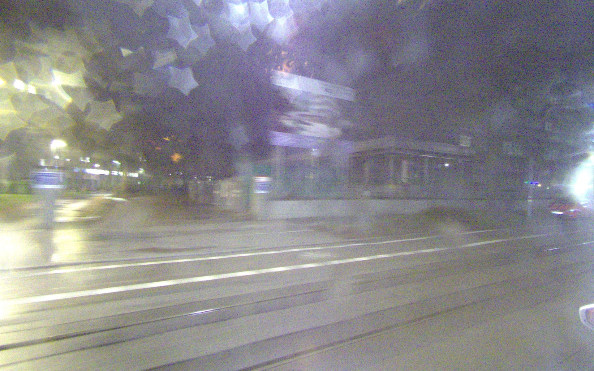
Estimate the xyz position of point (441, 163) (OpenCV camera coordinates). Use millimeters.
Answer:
(16191, -2718, 34710)

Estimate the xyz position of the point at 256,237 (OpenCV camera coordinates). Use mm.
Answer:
(-1297, 1464, 9319)

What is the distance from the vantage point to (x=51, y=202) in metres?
9.91

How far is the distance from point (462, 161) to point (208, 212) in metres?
32.4

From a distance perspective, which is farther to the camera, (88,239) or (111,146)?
(111,146)

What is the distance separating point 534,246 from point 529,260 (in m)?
1.97

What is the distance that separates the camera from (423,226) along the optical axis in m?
12.2

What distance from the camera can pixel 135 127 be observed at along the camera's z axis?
36.1m

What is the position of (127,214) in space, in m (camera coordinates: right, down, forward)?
(-7.78, 1.16, 13.79)

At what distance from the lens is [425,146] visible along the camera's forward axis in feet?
95.4

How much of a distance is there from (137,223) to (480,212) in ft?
50.9

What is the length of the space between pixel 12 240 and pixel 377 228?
427 inches

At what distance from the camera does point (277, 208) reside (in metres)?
14.2

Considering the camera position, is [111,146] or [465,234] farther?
[111,146]

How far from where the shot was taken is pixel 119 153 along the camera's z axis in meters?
34.7

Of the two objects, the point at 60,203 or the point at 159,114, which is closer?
the point at 60,203

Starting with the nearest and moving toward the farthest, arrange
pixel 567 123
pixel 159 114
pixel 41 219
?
pixel 41 219, pixel 567 123, pixel 159 114

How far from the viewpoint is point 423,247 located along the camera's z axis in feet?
26.6

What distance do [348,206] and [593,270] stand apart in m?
10.9

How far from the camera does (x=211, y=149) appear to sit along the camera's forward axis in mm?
40143

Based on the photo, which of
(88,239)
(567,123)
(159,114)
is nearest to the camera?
(88,239)

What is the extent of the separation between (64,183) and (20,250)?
147 inches

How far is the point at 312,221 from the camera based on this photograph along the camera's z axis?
12.8 metres
